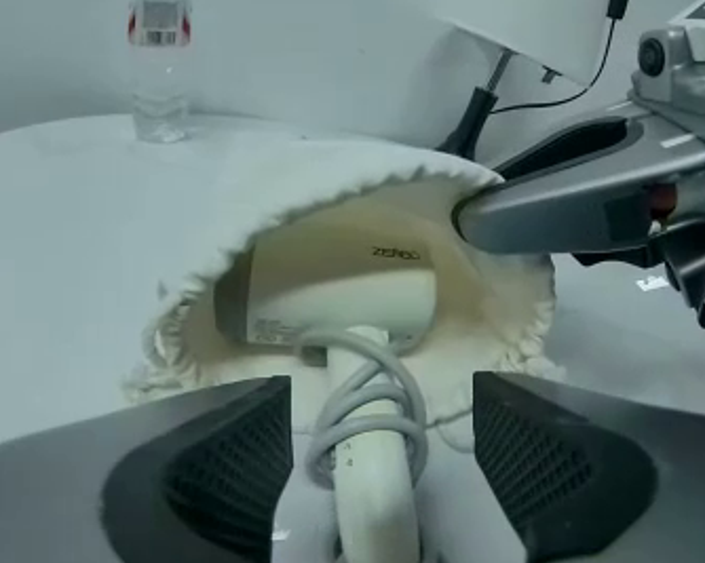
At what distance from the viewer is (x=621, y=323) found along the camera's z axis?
0.294 meters

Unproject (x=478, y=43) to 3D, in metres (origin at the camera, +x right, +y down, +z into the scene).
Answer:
(0.188, -0.361, 0.376)

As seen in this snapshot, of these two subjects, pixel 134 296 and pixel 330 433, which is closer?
pixel 330 433

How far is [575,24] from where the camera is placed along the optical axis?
20.8 cm

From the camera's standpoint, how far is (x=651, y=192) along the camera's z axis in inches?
3.16

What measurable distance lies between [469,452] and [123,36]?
21.08 inches

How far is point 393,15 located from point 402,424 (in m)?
0.462

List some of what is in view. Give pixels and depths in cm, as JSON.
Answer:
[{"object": "white hair dryer", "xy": [345, 287], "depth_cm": 16.2}, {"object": "handle", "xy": [376, 509], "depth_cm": 11.2}]

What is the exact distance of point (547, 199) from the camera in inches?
4.00

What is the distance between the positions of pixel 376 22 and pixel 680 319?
0.617 metres

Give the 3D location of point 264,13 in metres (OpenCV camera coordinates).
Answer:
(-0.118, -0.322, 0.304)

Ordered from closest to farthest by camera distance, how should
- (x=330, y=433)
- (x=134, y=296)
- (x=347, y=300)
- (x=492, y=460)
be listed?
(x=492, y=460)
(x=330, y=433)
(x=347, y=300)
(x=134, y=296)

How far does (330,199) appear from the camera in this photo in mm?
117

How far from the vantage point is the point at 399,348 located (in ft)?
0.616

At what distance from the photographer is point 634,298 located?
0.339m

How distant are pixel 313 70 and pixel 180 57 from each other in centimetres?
18.3

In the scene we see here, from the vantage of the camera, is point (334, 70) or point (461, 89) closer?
point (334, 70)

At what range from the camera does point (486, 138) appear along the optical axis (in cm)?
50.4
